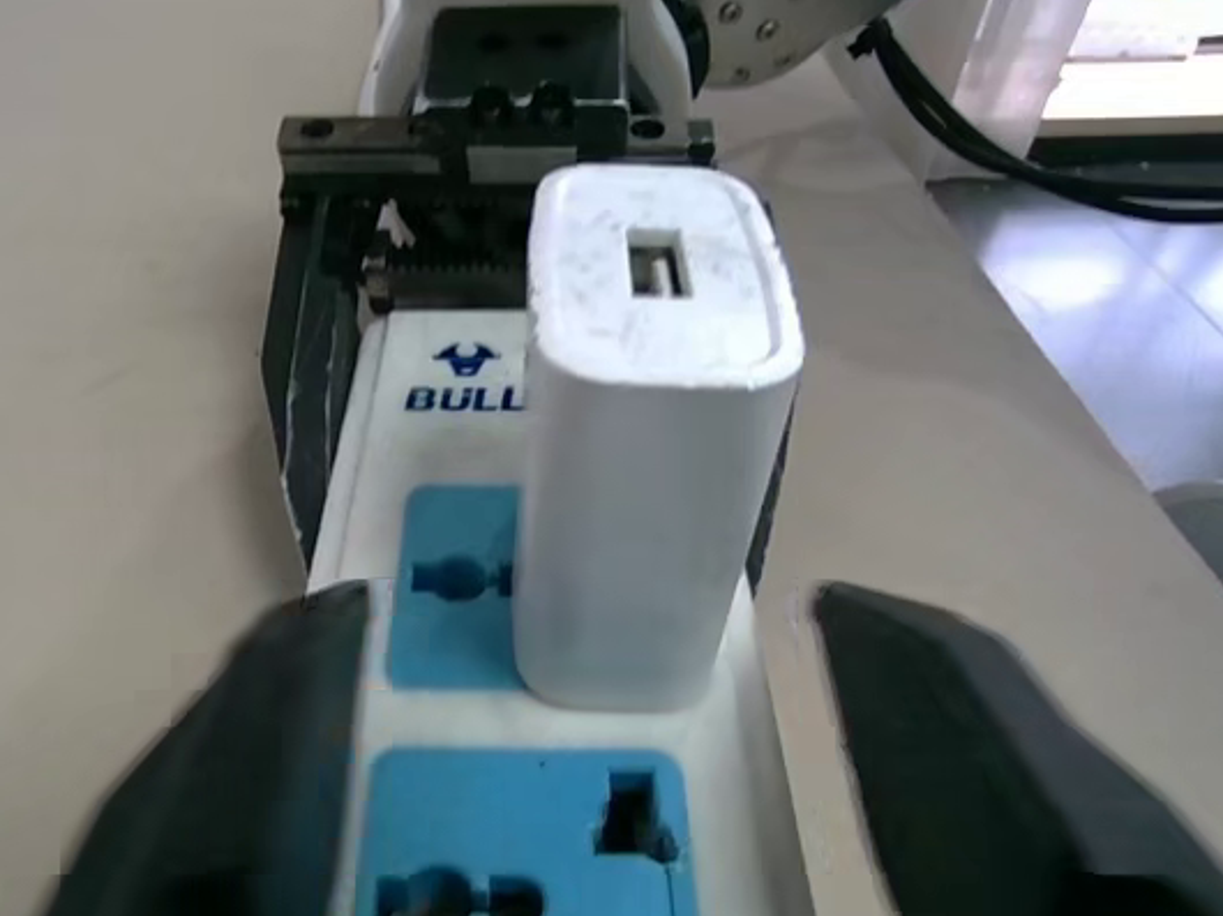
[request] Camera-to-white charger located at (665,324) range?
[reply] Roughly 76 millimeters
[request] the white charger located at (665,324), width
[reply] Roughly 21 millimeters
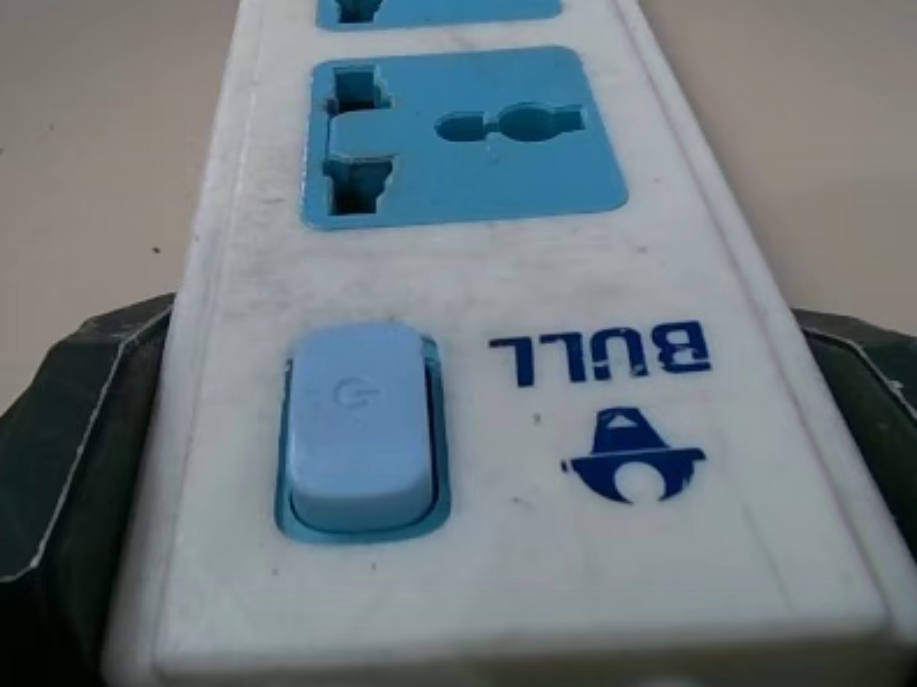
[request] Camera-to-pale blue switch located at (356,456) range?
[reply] Roughly 66 millimeters
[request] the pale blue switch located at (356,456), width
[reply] Roughly 11 millimeters
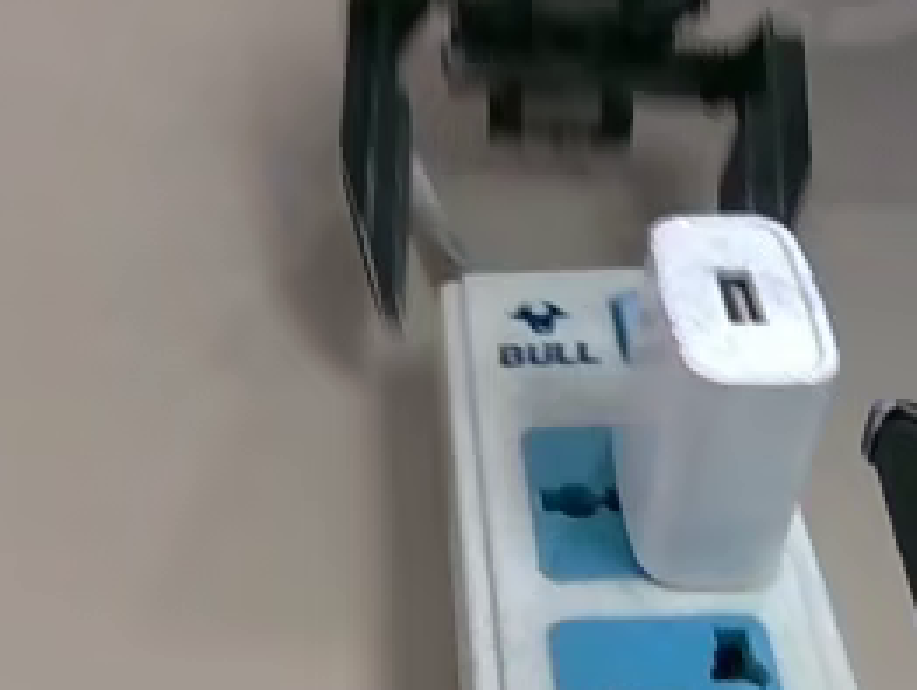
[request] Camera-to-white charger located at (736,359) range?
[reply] Roughly 194 millimeters
